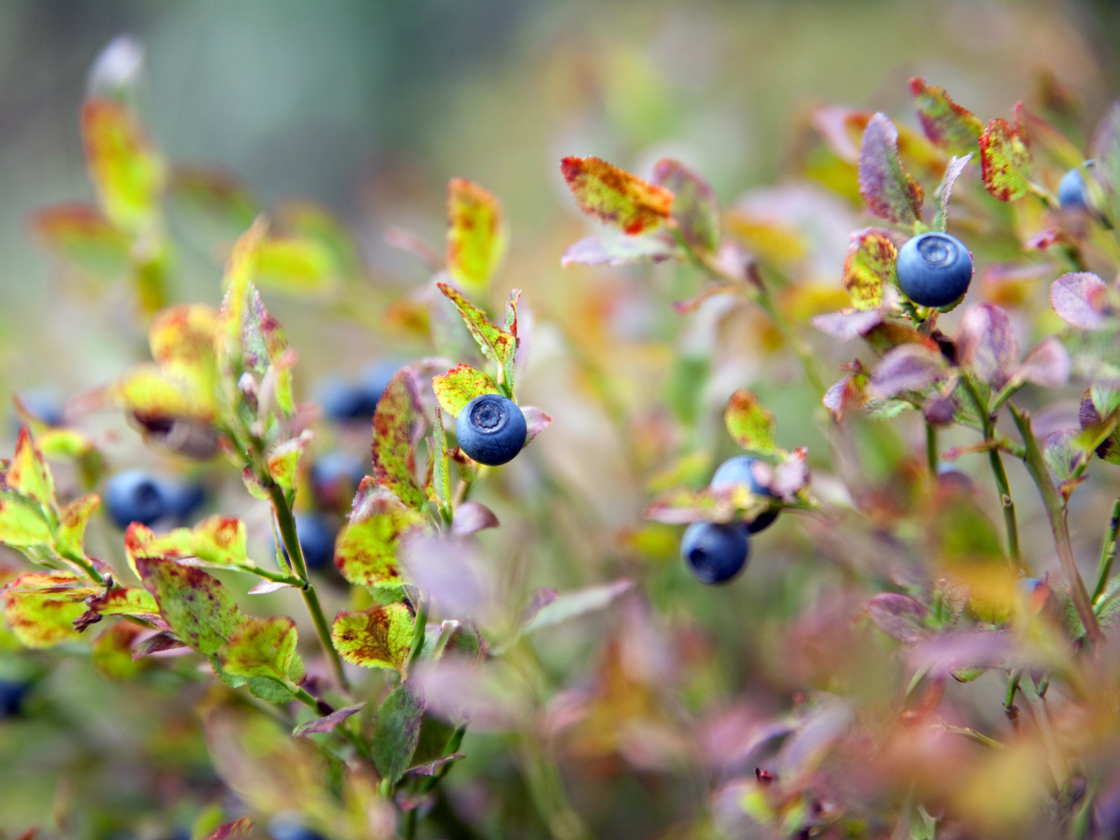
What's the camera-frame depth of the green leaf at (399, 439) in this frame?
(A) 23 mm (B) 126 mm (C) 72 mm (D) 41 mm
B
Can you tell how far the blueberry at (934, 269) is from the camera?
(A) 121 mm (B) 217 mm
A
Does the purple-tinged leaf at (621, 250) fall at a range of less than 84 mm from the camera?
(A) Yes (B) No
B
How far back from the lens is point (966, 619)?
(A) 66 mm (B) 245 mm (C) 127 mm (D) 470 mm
C
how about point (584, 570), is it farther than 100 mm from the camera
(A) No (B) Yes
B
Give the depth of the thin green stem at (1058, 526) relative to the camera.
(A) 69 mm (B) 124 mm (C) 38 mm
B
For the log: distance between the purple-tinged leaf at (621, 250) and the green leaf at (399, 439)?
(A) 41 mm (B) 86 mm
A
